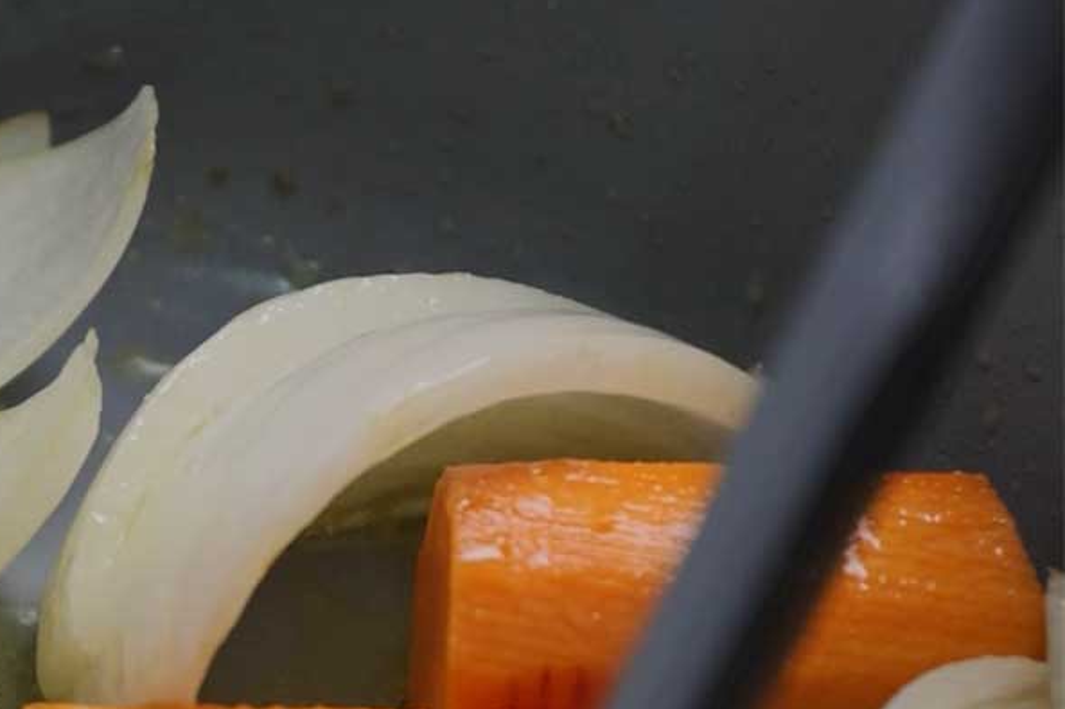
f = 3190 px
the curved onion wedge at pixel (329,442) width, estimated: 2cm
Distance (the orange carrot stick at pixel (622,542), the curved onion wedge at pixel (329,442)): 3cm
the orange carrot stick at pixel (622,542) depth estimate: 30cm
